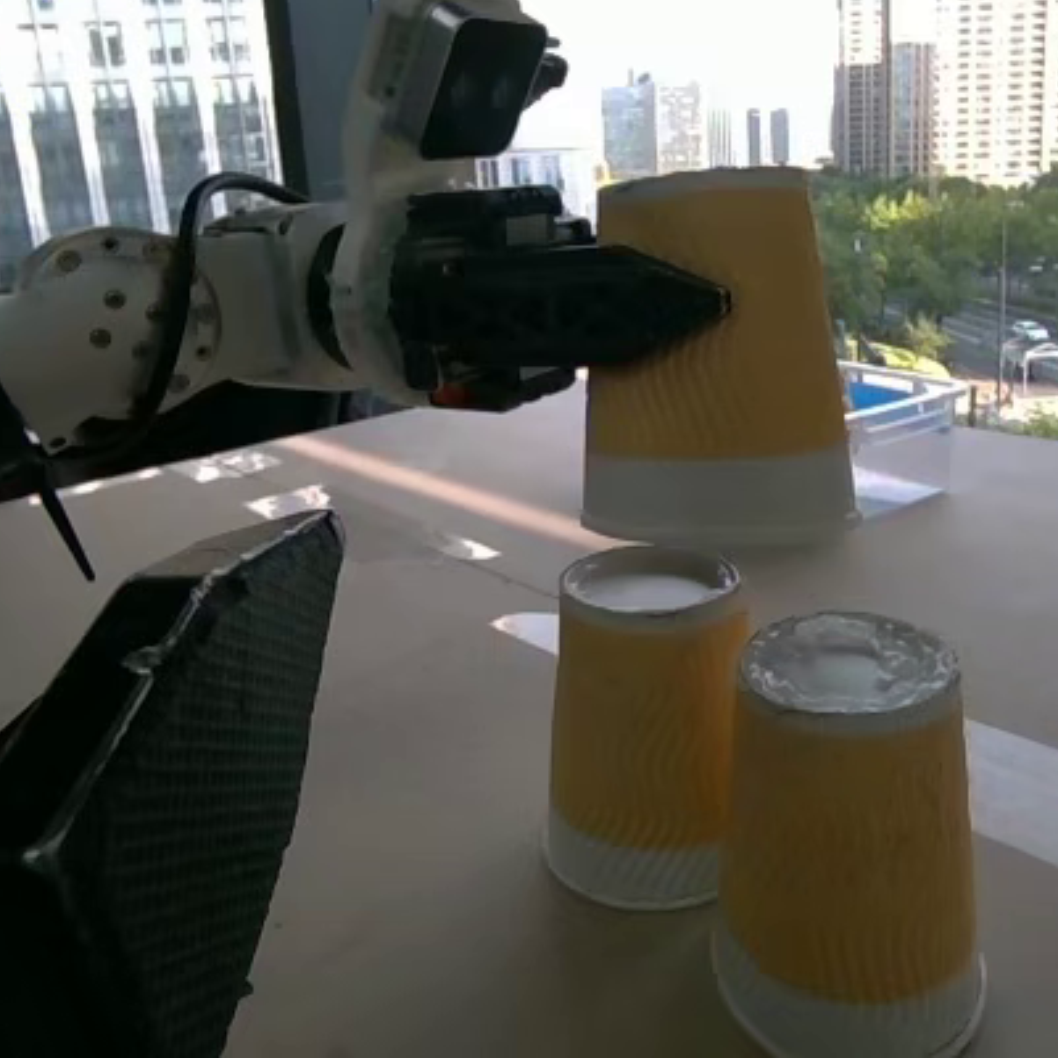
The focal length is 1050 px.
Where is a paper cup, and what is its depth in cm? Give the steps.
Location: (848, 953)
Edge pixels: (726, 836), (969, 836)
Size in the image = 969 - 726 = 243 px
True size ≈ 5.6 cm
Depth = focal length * true size / size in the image = 1050 * 5.6 / 243 = 24.2 cm
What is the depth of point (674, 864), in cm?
28.5
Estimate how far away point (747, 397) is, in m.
0.257
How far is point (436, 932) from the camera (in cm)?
27.9
